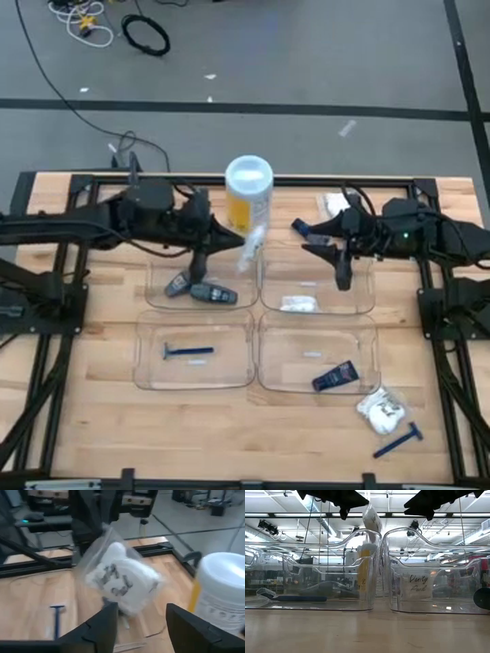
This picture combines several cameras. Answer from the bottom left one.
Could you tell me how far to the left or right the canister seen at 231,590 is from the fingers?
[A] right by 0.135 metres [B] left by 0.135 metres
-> A
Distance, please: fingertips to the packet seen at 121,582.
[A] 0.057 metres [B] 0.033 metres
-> A
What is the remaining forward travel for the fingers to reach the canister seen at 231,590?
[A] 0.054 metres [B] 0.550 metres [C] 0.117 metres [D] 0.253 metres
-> C
